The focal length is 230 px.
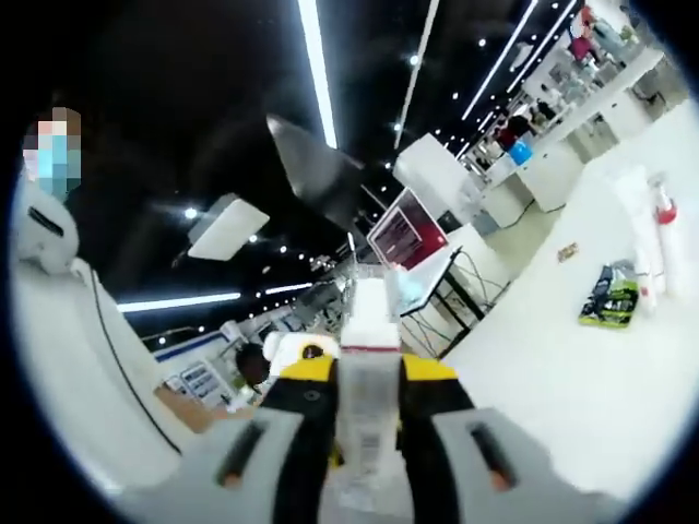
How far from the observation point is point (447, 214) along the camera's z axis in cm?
453.9

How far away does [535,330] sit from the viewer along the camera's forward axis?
1.111 ft

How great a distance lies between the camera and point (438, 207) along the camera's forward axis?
447.8cm

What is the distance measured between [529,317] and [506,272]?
1.96 meters

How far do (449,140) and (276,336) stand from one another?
18.684 ft

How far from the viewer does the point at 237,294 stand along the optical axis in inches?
168.03

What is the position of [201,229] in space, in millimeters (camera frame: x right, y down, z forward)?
(-1872, -293, 2122)

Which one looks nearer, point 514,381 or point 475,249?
point 514,381

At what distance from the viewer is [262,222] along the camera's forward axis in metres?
2.86

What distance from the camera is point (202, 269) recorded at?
292.6 centimetres

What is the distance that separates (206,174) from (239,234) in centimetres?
97.8

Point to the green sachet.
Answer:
(609, 295)

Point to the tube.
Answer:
[637, 218]

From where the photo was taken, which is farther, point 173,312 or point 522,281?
point 173,312

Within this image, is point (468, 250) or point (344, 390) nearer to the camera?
point (344, 390)

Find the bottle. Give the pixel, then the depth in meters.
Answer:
[369,328], 0.108 meters

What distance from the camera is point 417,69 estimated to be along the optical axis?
227.9 cm

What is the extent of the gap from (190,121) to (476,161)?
201.32 inches

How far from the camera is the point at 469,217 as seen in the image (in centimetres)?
414.0

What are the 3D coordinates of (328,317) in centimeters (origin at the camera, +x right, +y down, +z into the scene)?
(-96.9, 161.1, 578.7)
